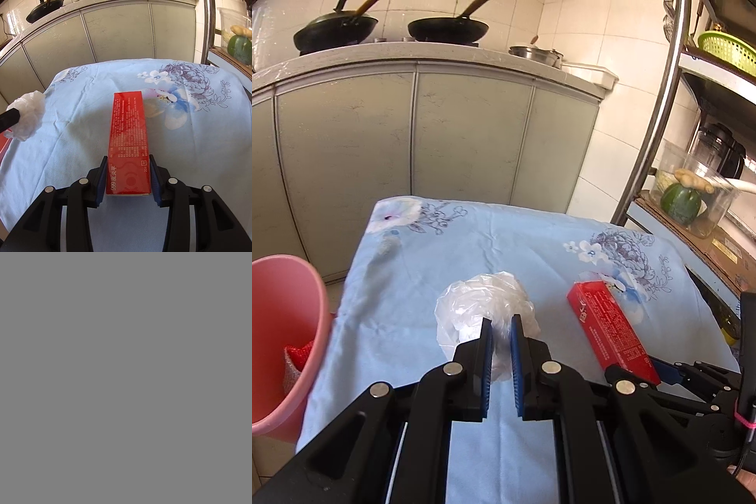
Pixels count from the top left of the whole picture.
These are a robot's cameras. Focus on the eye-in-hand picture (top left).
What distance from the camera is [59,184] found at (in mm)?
123

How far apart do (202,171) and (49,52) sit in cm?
81.8

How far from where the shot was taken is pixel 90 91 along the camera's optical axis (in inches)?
9.06

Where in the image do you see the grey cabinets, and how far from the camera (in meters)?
(118,33), 0.541 meters

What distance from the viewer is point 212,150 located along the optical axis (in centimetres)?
11.7

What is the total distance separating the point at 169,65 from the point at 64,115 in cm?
24.2

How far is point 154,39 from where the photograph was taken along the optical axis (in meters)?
0.610

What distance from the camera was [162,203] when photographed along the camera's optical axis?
0.063 m

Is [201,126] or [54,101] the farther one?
[54,101]

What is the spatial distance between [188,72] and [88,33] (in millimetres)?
601

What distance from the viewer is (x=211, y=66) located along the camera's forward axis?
0.202 meters

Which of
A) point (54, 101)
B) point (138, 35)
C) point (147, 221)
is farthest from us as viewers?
point (138, 35)

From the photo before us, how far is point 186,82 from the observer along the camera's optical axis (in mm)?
203

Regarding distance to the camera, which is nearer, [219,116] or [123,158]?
[123,158]

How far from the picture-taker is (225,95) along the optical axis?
0.164 m

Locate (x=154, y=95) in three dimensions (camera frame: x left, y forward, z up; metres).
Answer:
(-0.048, 0.192, 0.050)

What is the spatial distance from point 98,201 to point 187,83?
23.5 centimetres

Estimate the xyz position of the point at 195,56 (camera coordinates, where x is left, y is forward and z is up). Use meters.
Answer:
(-0.571, 0.734, 0.575)
